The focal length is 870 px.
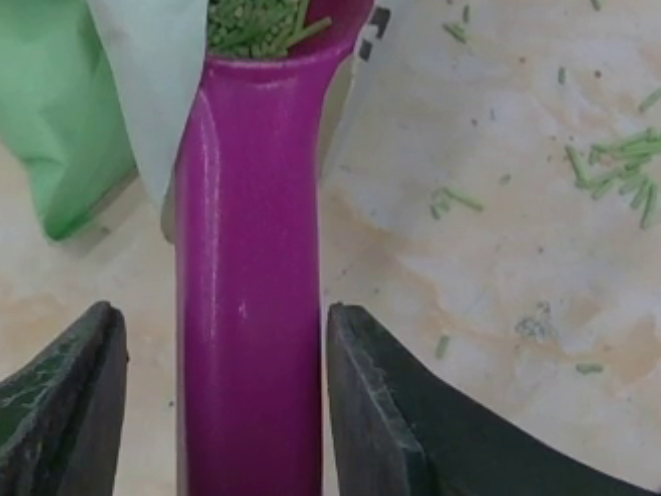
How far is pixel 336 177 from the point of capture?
252 mm

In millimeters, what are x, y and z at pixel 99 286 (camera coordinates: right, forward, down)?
(-64, 236, 10)

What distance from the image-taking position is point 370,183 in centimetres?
25.3

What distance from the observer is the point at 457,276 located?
0.245m

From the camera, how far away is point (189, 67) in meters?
0.134

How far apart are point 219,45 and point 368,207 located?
0.368 feet

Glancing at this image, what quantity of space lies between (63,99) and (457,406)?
0.158 metres

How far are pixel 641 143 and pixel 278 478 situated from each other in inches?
6.96

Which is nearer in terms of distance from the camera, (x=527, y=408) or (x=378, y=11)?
(x=378, y=11)

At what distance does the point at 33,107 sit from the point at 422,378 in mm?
155

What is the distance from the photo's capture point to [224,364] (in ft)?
0.436

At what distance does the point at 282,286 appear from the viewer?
0.136 meters

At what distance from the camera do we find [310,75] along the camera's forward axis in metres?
0.141

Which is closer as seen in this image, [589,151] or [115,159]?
[115,159]

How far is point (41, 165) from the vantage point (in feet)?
0.749

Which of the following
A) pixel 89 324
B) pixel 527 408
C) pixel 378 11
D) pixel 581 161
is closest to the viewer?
pixel 89 324

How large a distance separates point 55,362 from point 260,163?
0.150 feet

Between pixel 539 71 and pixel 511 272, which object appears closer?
pixel 511 272

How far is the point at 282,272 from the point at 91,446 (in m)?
0.042

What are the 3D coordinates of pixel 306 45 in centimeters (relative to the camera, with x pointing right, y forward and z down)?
(-0.4, 14.6, -3.4)

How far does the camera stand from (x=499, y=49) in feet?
0.891

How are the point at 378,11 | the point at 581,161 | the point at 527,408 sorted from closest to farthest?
the point at 378,11, the point at 527,408, the point at 581,161

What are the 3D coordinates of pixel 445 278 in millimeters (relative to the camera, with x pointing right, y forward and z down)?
(31, 244, 8)
